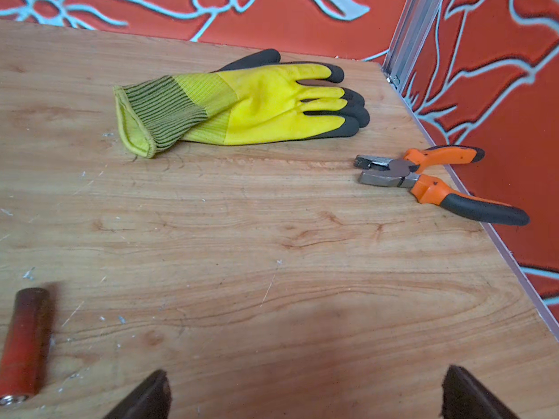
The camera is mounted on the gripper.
The alignment correction needed for the red battery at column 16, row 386 in the gripper's own frame is 128 millimetres left and 33 millimetres down.
The forward distance from the fingertips along the gripper's axis to the red battery is 22 millimetres.
